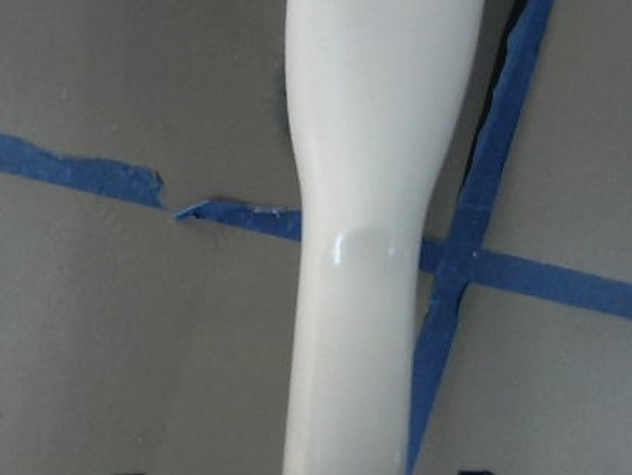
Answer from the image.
### Please compare point (551,203) and point (429,83) and say which is nearer to the camera.
point (429,83)

### Camera distance of point (340,149) (meters)?
0.143

### Is point (470,216) further back in the scene than point (372,244)? Reply YES or NO.
YES

### How far apart are point (17,19) and point (340,149) in real space, point to point (meters)?
0.097

### Say whether point (184,11) is located less than 0.08 m from the camera that shot this. Reply YES or NO.
NO

